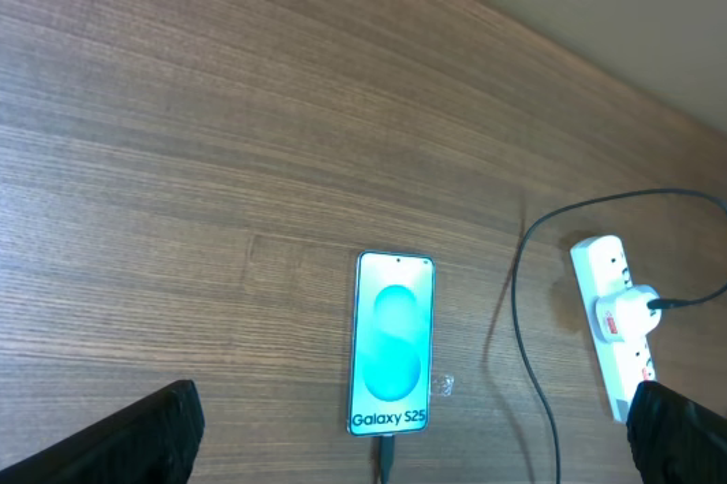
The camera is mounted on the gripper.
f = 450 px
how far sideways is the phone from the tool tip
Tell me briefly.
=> It's 2.4 centimeters left.
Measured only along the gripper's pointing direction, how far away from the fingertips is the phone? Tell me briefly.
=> Looks like 20.7 centimeters.
